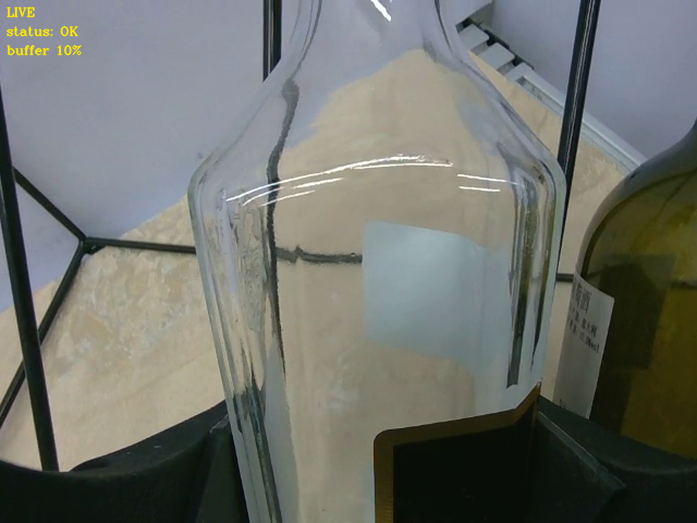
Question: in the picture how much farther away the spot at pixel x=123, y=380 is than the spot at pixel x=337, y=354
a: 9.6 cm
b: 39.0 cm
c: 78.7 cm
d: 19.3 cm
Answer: d

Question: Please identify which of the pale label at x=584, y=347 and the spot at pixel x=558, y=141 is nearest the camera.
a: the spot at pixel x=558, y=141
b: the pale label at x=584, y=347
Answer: b

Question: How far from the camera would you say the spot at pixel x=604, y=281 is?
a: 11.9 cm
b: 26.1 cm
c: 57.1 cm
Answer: a

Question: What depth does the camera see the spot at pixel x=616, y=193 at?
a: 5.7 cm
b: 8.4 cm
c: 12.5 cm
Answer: c

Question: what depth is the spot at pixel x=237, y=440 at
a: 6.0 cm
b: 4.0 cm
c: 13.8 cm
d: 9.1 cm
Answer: d

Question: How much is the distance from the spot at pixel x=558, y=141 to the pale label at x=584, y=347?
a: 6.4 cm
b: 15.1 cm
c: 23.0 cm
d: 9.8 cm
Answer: c

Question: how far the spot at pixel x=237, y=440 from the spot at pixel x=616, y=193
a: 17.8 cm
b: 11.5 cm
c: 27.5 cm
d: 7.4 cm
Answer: b

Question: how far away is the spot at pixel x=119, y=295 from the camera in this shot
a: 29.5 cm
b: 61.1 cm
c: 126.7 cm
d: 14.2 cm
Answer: a

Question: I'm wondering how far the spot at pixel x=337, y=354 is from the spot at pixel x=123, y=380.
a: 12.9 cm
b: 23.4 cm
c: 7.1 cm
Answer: b

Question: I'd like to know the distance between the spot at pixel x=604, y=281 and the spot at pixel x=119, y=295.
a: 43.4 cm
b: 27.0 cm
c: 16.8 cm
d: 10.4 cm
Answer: b

